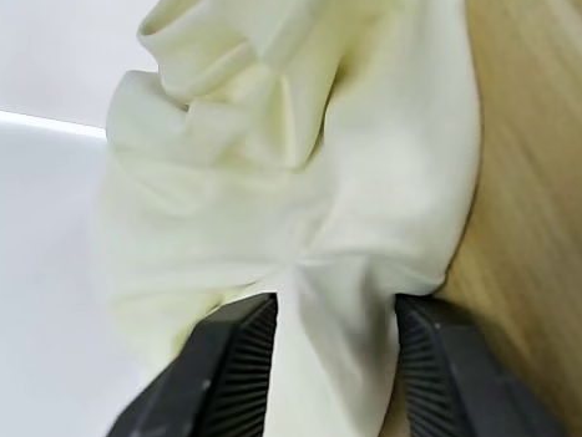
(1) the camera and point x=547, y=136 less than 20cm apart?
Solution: yes
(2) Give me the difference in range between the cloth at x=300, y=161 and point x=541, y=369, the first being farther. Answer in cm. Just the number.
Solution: 7.5
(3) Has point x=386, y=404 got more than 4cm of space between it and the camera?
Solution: yes
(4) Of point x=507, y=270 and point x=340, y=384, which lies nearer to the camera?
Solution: point x=507, y=270
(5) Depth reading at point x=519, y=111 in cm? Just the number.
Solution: 7.8
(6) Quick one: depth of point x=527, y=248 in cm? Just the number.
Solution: 7.3
